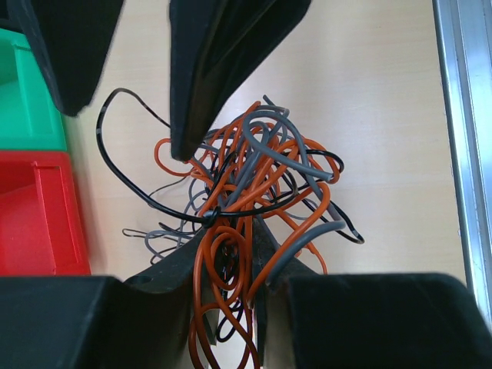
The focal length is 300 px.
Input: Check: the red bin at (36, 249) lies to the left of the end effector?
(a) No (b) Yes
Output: b
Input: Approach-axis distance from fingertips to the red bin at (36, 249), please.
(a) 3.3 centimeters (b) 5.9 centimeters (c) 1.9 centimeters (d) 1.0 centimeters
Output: b
